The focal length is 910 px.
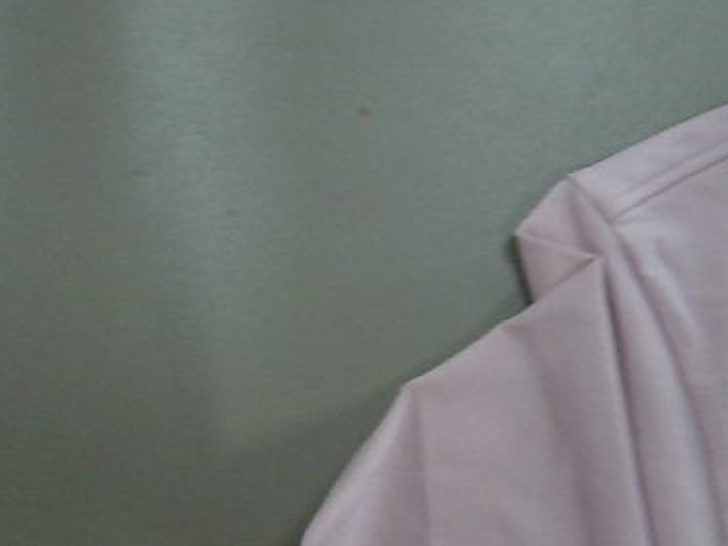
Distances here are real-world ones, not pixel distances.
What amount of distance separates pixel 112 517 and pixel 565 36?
0.178 m

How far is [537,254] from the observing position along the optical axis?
242 millimetres

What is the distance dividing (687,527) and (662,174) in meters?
0.095

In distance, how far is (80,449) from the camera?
21.2cm

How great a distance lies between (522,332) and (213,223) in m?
0.084

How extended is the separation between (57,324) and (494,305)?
10.9 cm

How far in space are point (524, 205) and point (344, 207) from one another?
49 millimetres

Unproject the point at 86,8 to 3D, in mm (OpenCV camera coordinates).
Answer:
(-74, -71, 242)

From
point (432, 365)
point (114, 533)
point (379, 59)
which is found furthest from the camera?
point (379, 59)

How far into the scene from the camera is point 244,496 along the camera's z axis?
21.5 centimetres

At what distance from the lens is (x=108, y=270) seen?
224mm

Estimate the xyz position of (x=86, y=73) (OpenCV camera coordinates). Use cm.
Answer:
(-7.2, -5.2, 23.7)

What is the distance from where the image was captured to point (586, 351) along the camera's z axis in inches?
9.31

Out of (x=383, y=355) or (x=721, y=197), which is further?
(x=721, y=197)

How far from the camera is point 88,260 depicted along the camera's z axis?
0.736 feet

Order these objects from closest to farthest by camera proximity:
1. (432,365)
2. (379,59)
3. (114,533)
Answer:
(114,533)
(432,365)
(379,59)

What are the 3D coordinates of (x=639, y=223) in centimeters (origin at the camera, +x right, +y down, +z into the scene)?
(7.6, -1.4, 24.8)

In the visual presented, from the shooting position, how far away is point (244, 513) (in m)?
0.214

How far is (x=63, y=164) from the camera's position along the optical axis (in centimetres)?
23.0

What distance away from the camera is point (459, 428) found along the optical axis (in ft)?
0.743

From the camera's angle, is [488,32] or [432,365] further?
[488,32]

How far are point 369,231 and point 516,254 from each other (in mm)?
40
